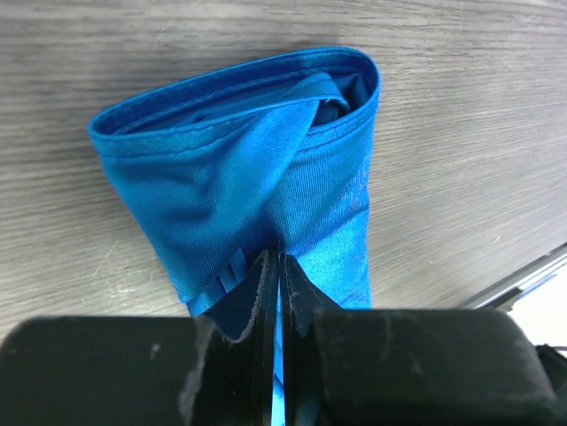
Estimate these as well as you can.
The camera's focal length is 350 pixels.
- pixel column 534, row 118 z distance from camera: 23 centimetres.
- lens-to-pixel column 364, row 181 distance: 15 centimetres.
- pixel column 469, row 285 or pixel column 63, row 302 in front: Pixel column 63, row 302.
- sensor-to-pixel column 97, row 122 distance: 9 centimetres.
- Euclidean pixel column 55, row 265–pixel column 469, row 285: 38 centimetres.
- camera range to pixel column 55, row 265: 11 centimetres.
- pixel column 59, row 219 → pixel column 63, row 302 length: 3 centimetres.
